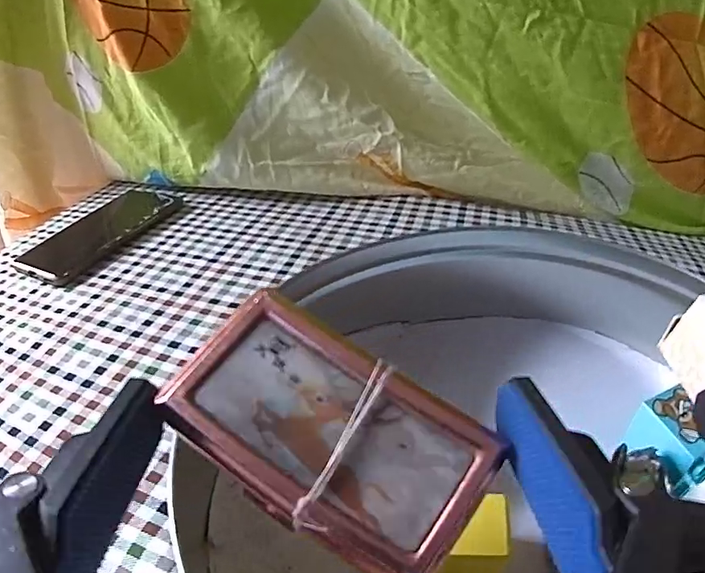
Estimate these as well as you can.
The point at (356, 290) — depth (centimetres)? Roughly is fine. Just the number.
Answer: 25
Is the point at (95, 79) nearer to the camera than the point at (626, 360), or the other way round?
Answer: point at (626, 360)
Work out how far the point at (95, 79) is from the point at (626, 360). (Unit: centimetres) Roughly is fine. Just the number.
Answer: 51
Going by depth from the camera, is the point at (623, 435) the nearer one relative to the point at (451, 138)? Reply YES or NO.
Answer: YES
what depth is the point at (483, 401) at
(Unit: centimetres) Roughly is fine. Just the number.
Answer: 24
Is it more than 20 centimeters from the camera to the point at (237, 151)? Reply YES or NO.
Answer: YES
